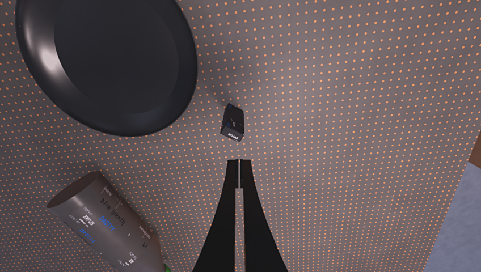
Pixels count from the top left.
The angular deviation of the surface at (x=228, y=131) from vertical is 89 deg.
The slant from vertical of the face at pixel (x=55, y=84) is 60 deg.
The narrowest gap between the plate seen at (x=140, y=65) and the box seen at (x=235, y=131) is 38 mm.
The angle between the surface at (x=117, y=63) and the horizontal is 0 deg.
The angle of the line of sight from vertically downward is 26 deg.
